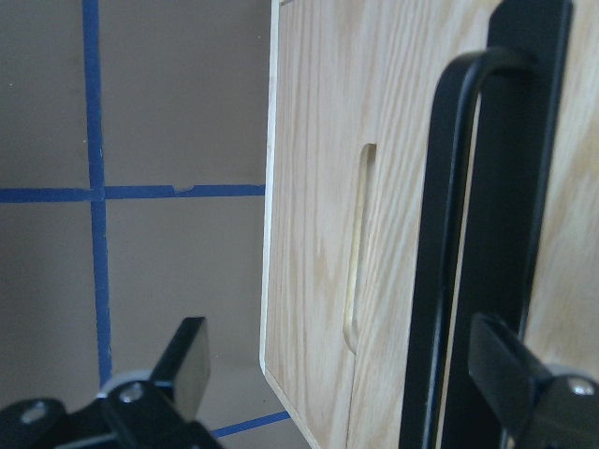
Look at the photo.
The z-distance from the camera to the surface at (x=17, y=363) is 33 centimeters.
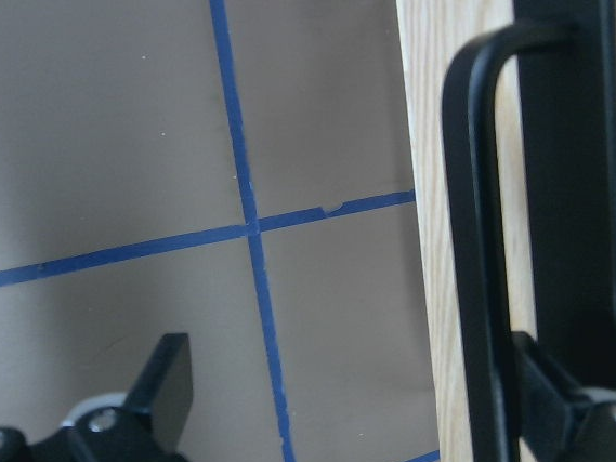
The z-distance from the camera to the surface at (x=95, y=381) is 35 centimeters.
